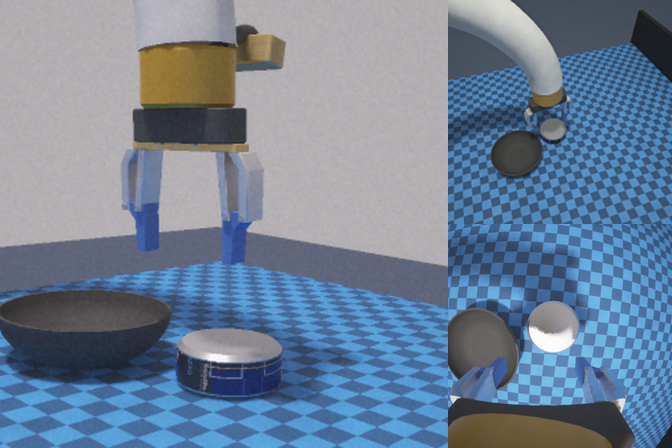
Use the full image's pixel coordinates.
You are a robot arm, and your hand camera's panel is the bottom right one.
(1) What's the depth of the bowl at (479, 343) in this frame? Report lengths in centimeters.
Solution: approx. 23.9 centimeters
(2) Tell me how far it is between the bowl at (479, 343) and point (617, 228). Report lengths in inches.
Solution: approx. 14.9 inches
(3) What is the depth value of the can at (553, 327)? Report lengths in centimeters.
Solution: approx. 21.7 centimeters
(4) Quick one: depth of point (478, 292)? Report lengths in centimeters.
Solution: approx. 22.6 centimeters
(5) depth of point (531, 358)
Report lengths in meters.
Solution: approx. 0.259 meters
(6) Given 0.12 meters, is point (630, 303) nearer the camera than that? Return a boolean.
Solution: false
